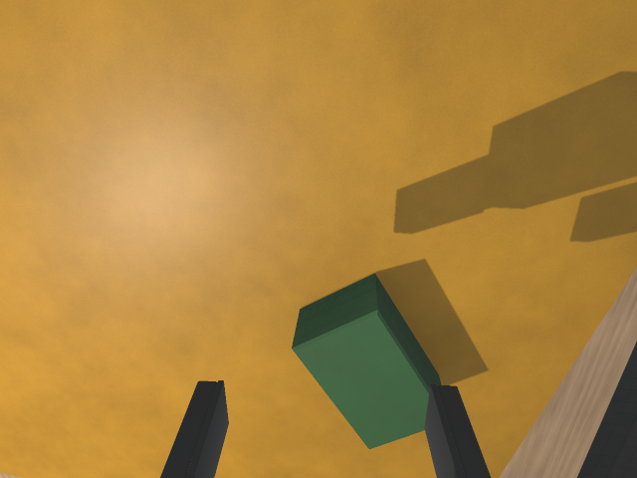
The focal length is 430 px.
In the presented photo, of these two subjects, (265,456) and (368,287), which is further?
(265,456)

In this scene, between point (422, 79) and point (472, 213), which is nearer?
point (422, 79)

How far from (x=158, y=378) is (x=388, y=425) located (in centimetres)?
16.6

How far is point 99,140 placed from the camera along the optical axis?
23.5 centimetres

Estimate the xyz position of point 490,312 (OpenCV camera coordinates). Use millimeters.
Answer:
(105, 45, 261)

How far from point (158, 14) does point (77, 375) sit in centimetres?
25.5

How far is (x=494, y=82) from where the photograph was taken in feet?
0.676

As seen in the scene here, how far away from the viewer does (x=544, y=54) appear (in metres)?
0.199

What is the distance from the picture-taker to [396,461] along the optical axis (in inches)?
12.71

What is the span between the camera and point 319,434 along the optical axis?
0.317m

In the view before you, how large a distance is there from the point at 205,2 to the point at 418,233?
161mm

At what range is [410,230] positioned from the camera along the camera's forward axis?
0.242 meters

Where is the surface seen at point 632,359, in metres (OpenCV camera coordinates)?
(0.849, 0.327, 1.150)

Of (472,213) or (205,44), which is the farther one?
(472,213)

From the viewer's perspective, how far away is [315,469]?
0.334m

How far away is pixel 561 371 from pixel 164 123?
0.286 metres

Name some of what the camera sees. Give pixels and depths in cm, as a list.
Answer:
- block (366, 360): 23.3 cm

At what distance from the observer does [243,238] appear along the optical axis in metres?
0.253
